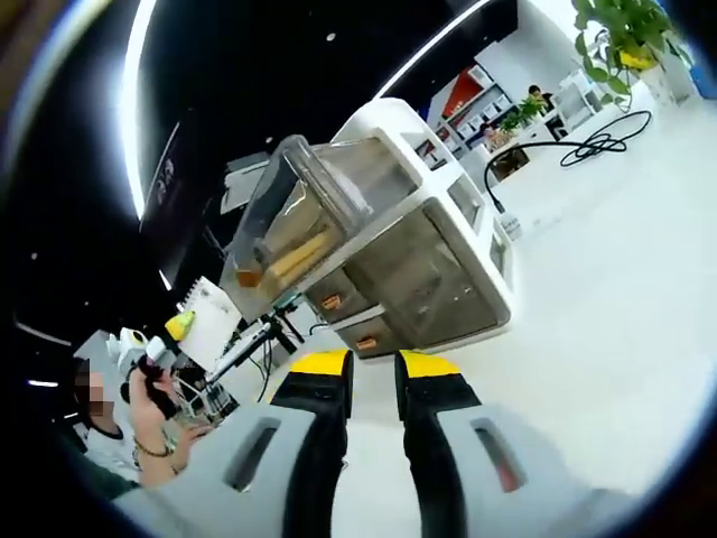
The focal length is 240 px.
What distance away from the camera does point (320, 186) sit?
0.10 metres

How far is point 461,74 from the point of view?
11.487 feet

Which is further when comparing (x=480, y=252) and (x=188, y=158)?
(x=188, y=158)

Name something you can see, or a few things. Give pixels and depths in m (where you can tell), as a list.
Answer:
- desk (606, 336)
- white organiser (415, 262): 0.202 m
- coiled black cable (594, 142)

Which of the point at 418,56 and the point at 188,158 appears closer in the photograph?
the point at 188,158

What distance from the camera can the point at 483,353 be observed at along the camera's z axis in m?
0.18

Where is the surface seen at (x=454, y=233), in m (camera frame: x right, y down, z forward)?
(0.066, -0.013, 0.173)

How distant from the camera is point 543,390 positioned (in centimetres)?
9.9

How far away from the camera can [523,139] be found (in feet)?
6.60

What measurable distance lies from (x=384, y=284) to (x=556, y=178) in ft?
1.47

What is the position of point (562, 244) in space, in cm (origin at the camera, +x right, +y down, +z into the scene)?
(22.3, -0.7, 20.5)

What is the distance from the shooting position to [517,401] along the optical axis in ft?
0.35

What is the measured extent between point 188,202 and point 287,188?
0.74m

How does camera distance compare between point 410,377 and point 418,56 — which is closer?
point 410,377

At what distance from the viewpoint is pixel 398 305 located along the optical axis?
23.2 cm

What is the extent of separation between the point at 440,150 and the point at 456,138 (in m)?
4.82

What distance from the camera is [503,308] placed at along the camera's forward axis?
176 millimetres

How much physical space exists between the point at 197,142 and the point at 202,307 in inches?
104.30
